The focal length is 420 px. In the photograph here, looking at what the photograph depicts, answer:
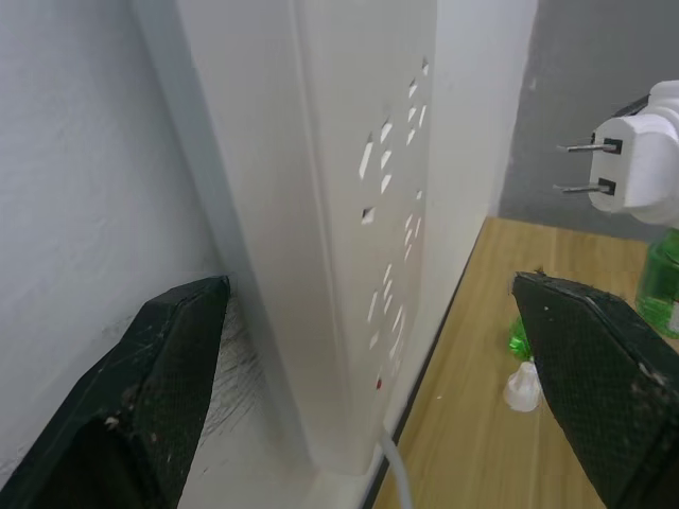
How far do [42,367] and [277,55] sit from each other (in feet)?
0.220

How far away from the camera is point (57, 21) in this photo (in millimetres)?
61

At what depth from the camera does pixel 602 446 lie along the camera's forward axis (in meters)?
0.068

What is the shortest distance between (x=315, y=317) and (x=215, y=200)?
0.033 meters

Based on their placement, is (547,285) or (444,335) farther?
(444,335)

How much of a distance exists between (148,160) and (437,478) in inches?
11.44

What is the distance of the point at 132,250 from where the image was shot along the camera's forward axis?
0.266 feet

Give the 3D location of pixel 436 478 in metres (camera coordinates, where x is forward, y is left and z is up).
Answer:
(0.287, -0.068, -0.157)

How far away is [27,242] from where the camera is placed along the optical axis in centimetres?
6.6

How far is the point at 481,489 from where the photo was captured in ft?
0.920

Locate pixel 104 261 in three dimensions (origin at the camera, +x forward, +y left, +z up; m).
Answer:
(0.077, 0.044, -0.001)

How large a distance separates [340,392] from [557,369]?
0.171 ft

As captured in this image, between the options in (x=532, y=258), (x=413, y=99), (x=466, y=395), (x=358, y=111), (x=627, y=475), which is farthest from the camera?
(x=532, y=258)

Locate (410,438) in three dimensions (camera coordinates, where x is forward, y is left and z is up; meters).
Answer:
(0.312, -0.054, -0.139)

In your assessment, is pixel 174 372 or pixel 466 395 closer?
pixel 174 372

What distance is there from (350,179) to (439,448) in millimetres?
281

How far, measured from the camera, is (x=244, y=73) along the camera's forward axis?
0.067 metres

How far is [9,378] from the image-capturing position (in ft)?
0.225

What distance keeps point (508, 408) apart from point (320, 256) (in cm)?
30.8

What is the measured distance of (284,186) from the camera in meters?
0.076

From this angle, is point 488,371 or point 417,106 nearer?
point 417,106

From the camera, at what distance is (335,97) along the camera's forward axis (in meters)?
0.074

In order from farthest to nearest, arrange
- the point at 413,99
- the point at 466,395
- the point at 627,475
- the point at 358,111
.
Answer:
1. the point at 466,395
2. the point at 413,99
3. the point at 358,111
4. the point at 627,475
